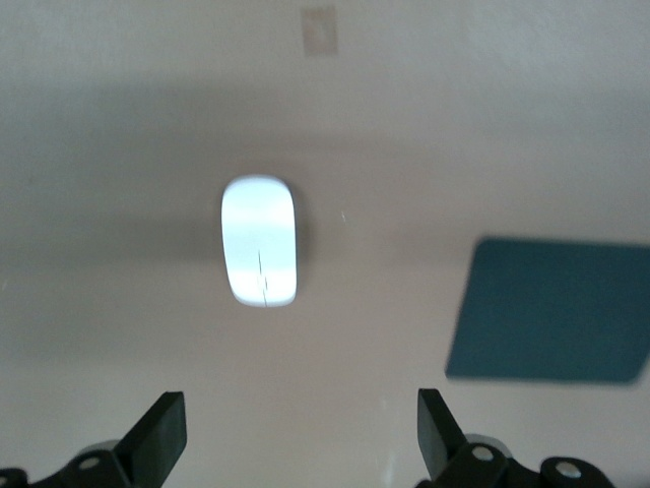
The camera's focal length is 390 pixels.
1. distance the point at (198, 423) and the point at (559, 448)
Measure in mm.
426mm
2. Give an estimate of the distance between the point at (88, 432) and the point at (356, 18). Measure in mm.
501mm
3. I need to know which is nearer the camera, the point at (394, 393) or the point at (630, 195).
the point at (630, 195)
